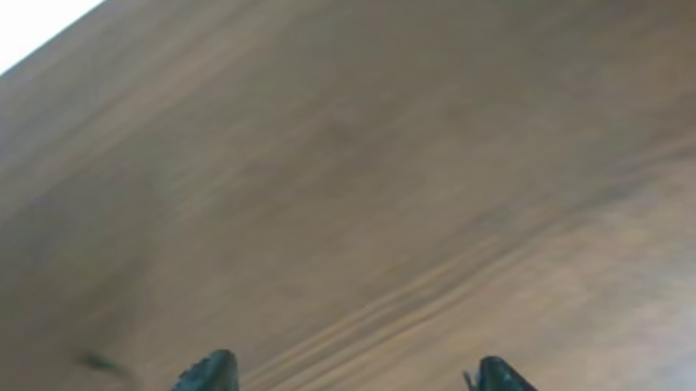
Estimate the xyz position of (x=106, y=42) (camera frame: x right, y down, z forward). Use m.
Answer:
(-0.229, -0.146, 0.533)

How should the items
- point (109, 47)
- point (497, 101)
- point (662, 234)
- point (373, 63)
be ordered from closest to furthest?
point (662, 234), point (497, 101), point (373, 63), point (109, 47)

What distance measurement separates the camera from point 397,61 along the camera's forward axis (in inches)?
17.45

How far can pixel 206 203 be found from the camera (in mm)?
459

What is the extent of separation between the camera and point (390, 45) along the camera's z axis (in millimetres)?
449

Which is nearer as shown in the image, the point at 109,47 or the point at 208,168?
the point at 208,168

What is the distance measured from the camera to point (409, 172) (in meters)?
0.418

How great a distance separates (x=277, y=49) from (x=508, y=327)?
0.289 m

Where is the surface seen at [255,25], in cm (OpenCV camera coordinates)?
(-8.1, -15.0, 49.0)

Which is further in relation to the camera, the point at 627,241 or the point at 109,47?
the point at 109,47

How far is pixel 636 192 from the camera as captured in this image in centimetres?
37.1

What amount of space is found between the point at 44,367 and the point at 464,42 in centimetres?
42.6

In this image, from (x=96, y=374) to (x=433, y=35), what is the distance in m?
0.377

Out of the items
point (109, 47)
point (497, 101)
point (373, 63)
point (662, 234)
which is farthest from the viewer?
point (109, 47)

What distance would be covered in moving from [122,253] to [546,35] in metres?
0.379

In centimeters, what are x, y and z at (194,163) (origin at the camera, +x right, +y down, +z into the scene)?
(-12.7, -2.7, 47.1)

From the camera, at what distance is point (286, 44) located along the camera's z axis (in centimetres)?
47.6

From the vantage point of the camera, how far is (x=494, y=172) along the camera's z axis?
40.0cm

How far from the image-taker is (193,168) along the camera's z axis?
18.54 inches

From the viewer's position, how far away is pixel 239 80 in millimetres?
480

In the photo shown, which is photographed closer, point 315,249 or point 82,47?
point 315,249

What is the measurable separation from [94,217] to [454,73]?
1.066 feet

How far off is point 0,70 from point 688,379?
63.9 centimetres
